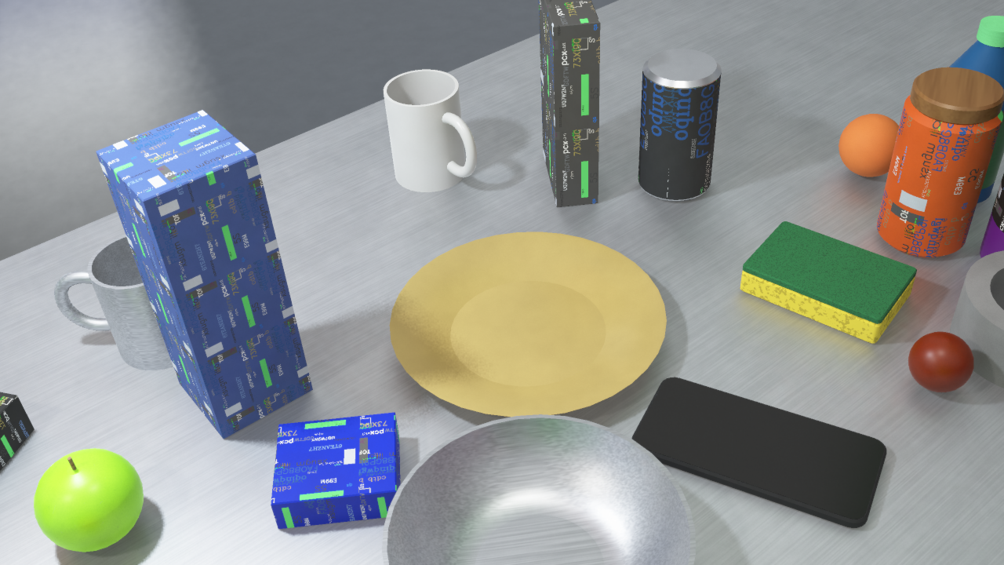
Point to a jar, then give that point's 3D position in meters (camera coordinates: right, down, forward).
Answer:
(940, 161), at (0.335, -0.093, 0.775)

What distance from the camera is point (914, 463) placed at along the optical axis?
0.68 metres

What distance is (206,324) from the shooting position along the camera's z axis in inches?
26.14

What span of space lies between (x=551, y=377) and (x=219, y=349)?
0.779 feet

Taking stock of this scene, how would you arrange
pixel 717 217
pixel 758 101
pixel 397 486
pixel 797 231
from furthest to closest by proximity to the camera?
pixel 758 101 > pixel 717 217 > pixel 797 231 > pixel 397 486

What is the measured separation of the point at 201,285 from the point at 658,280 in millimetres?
372

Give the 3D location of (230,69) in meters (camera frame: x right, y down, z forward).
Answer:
(-0.778, -0.610, 2.906)

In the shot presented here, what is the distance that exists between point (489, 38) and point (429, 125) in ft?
7.04

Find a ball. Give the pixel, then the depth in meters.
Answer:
[868,144], 0.895 meters

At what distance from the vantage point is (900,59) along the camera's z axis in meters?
1.10

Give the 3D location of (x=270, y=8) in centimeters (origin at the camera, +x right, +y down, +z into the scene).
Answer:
(-73.4, -86.8, 321.2)

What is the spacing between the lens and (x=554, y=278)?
2.737 feet

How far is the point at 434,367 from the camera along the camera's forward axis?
75.1 centimetres

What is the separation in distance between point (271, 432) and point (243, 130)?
2041 mm

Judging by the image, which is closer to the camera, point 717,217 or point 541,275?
point 541,275

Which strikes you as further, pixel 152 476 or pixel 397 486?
pixel 152 476

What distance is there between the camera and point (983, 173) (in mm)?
791

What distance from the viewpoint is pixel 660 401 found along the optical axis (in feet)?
2.36

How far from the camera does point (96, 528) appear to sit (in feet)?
2.05
